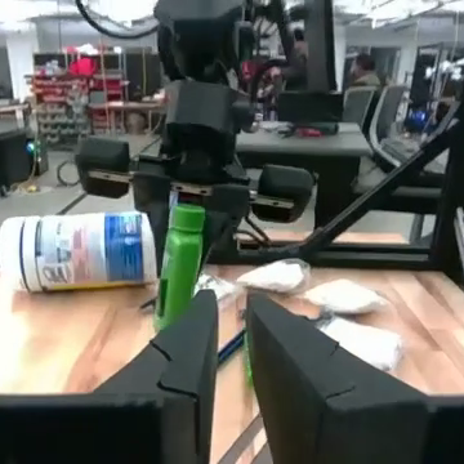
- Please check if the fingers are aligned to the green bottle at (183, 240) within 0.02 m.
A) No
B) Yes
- A
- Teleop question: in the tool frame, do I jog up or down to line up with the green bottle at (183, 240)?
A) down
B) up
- A
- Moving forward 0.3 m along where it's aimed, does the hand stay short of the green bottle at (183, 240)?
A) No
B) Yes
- A
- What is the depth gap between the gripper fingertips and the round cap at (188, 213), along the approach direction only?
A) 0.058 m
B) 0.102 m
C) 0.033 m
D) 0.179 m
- D
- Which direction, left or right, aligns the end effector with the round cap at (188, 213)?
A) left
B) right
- A
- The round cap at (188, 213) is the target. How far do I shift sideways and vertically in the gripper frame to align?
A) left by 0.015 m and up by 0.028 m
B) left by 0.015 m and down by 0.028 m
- B
